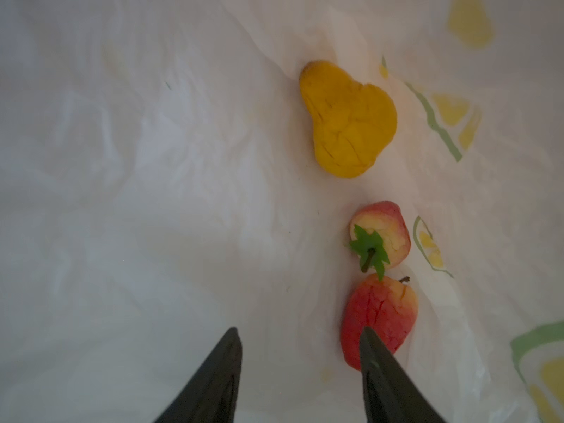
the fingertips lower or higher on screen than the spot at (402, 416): Higher.
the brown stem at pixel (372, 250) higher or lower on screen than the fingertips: Higher.
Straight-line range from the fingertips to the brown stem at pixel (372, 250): 4.8 inches.
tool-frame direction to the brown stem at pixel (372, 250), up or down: Down.
